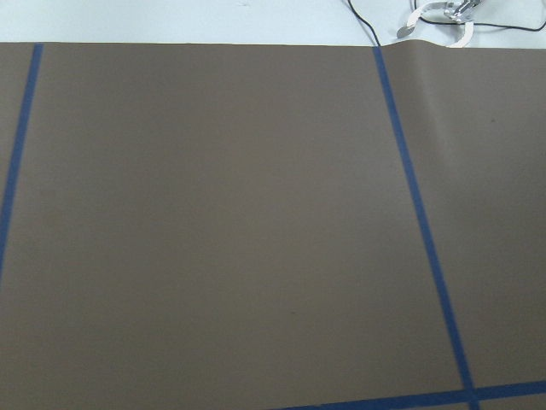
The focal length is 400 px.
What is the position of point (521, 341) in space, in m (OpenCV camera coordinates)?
(0.228, 0.123, 0.363)

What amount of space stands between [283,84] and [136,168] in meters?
0.19

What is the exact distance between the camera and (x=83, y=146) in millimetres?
407

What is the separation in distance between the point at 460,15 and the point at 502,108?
10.88 inches

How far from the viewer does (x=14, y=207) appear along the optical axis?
375mm

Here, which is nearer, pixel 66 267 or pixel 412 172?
pixel 66 267

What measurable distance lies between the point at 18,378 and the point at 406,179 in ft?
1.31

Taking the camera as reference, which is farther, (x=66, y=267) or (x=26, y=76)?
(x=26, y=76)

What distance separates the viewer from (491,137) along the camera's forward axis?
457 millimetres

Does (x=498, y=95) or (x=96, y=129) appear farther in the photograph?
(x=498, y=95)

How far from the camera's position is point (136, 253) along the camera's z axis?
36.7cm

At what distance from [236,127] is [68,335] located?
0.26 m

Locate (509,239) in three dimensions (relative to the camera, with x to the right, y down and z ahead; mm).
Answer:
(241, 33, 405)

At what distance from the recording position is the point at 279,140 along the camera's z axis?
0.43 m

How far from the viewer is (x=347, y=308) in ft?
1.19

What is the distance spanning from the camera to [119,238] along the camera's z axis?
371 mm

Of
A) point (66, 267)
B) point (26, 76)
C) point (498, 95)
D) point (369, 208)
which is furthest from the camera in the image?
point (498, 95)

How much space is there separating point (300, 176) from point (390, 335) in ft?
0.58

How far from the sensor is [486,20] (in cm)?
69.9

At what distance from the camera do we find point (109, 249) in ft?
1.20

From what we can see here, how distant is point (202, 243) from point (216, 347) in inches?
3.75

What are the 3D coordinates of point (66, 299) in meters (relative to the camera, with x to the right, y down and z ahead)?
(-0.180, 0.080, 0.345)

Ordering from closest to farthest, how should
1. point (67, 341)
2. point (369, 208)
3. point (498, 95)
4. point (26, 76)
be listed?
point (67, 341) → point (369, 208) → point (26, 76) → point (498, 95)
